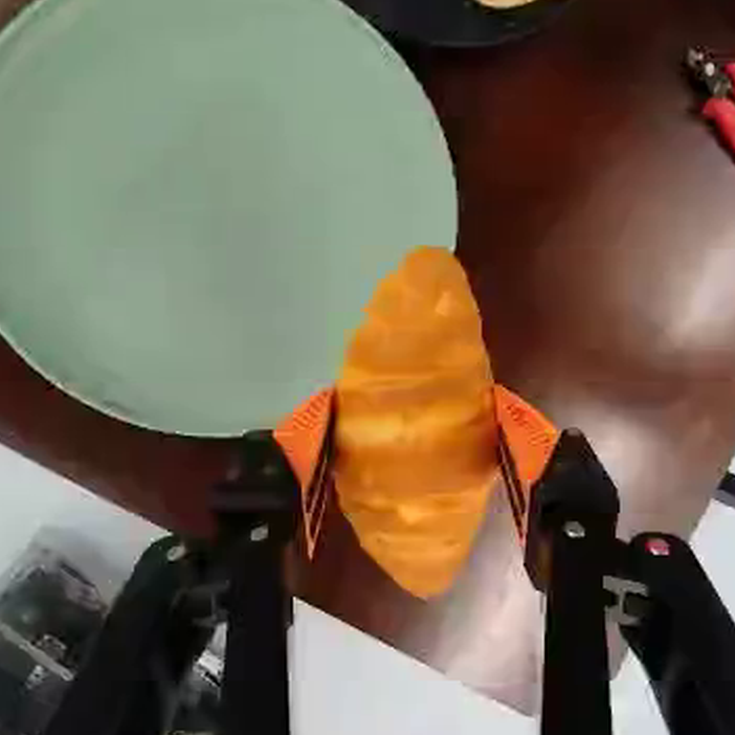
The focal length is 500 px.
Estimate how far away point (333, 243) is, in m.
0.295
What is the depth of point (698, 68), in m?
0.369
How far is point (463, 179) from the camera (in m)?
0.327
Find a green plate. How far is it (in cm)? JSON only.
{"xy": [195, 156], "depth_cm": 27.5}
